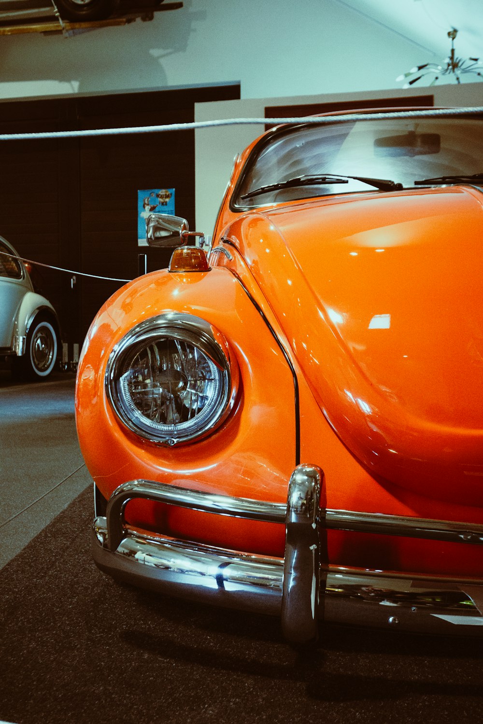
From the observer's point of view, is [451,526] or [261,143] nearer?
[451,526]

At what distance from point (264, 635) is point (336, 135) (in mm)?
1886

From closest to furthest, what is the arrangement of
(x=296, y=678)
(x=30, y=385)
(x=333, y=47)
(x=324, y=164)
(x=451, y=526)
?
(x=451, y=526)
(x=296, y=678)
(x=324, y=164)
(x=30, y=385)
(x=333, y=47)

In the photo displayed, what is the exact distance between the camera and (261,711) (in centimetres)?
96

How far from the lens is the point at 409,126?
7.13ft

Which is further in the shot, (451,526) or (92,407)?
(92,407)

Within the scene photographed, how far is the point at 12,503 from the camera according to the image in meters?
2.08

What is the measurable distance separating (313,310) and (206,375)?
0.24 m

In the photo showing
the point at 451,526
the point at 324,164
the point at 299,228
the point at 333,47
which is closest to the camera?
the point at 451,526

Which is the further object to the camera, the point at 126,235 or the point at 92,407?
the point at 126,235

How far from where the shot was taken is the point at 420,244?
1.07 meters

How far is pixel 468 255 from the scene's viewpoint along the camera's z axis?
1.03 m

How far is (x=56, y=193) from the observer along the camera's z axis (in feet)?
27.2

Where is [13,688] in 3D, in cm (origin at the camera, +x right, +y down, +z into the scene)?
(-44, 63, 104)

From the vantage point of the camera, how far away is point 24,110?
27.2 ft

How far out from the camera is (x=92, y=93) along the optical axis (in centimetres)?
797

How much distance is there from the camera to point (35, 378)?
6.02 m

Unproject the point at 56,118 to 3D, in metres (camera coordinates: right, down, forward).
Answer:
(-2.82, -3.72, 8.20)

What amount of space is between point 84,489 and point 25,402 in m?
2.49

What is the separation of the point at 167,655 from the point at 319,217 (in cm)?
101

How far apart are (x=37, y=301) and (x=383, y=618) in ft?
18.4

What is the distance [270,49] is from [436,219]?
7441 millimetres

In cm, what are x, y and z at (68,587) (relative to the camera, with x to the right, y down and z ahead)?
(-45, 59, 141)
